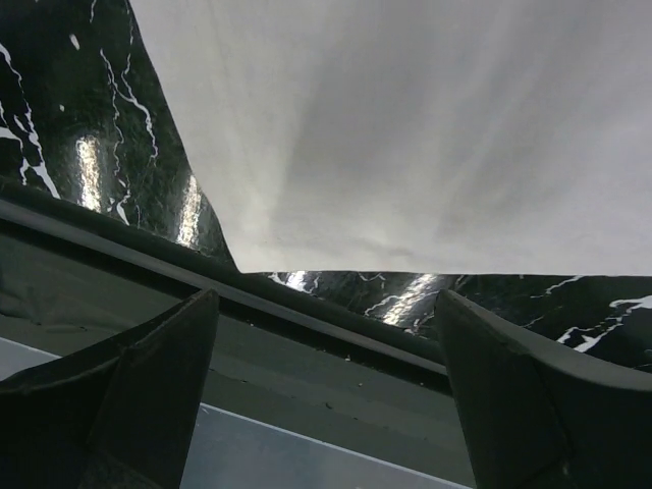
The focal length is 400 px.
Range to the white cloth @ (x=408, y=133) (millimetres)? Around 142 mm
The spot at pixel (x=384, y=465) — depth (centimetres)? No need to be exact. Around 34 cm
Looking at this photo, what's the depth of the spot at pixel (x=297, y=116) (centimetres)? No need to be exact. Around 14 cm
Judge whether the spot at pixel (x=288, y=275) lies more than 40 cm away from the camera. No
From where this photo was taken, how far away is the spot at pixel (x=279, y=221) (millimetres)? Around 177 mm
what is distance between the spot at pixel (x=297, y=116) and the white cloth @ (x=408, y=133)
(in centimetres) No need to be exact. Around 4 cm
